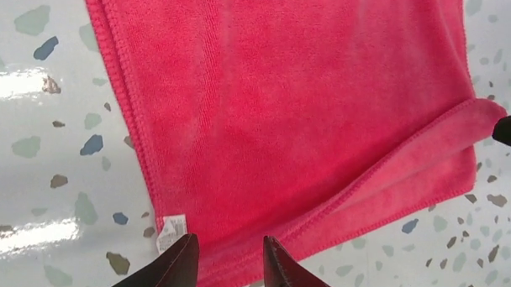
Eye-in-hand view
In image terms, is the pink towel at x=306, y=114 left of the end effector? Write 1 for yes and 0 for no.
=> 0
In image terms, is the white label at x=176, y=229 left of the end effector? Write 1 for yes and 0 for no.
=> 1
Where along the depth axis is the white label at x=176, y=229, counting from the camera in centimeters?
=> about 22.1 centimetres
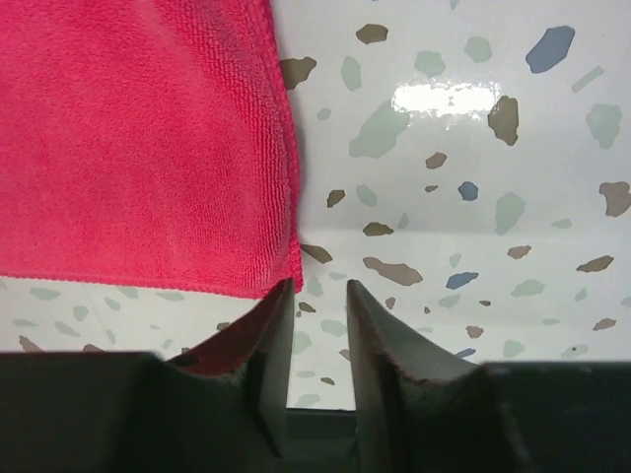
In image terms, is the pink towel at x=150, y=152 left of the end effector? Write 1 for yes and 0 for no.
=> 1
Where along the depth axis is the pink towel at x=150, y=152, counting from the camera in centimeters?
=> about 15.5 centimetres
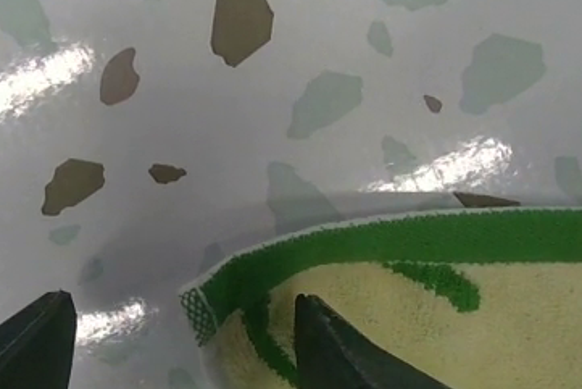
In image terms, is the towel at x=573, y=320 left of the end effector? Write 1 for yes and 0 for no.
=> 0
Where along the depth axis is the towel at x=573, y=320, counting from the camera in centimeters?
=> about 16.4 centimetres
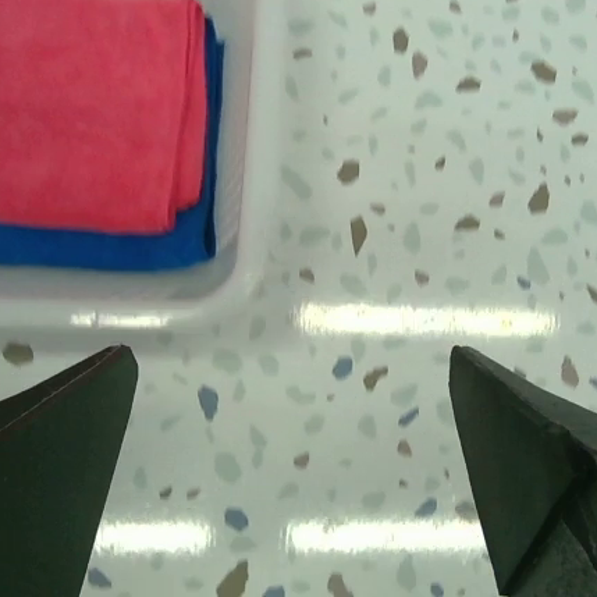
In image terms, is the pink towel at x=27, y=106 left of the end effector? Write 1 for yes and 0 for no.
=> 1
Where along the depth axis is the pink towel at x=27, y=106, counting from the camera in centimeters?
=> about 33.0 centimetres
